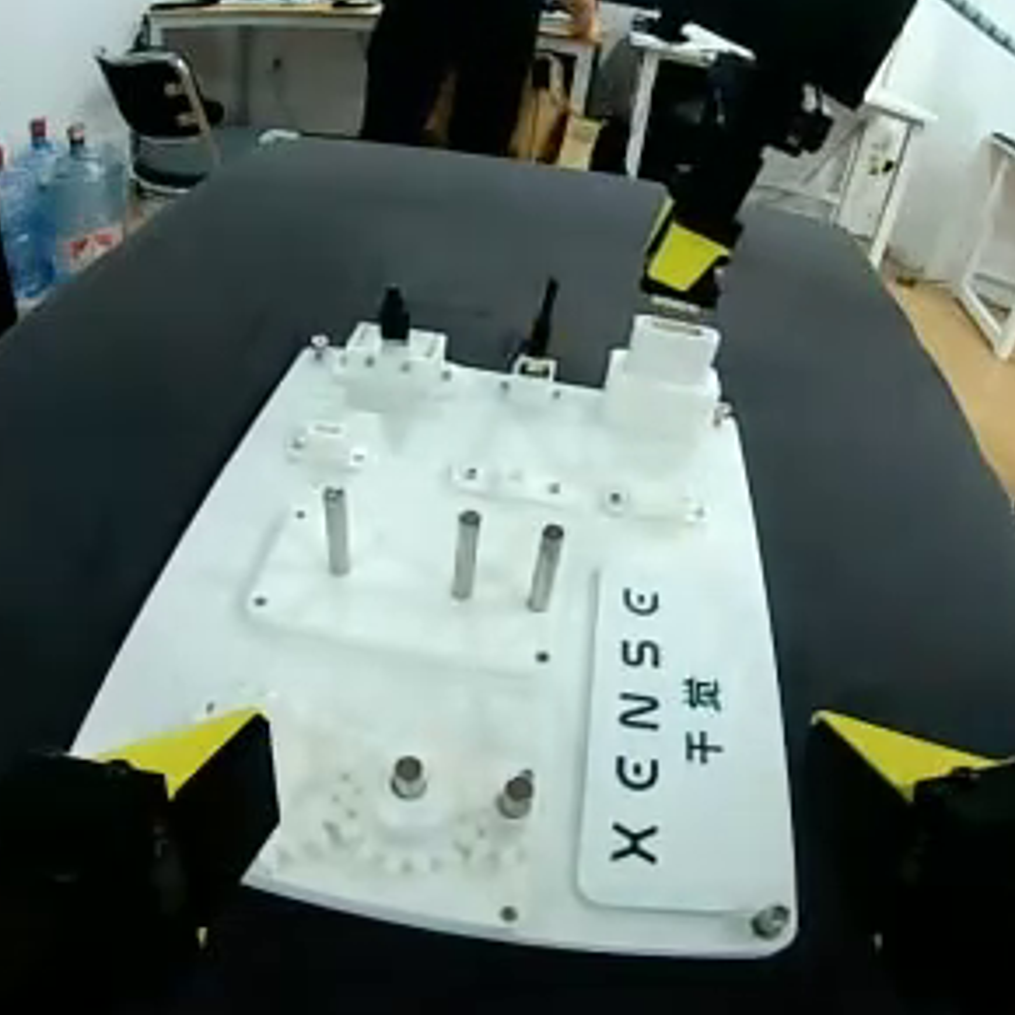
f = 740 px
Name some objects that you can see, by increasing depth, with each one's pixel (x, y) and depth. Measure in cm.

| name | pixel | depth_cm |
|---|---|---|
| black office chair | [180, 138] | 109.0 |
| white desk | [239, 19] | 212.7 |
| white desk | [855, 183] | 271.0 |

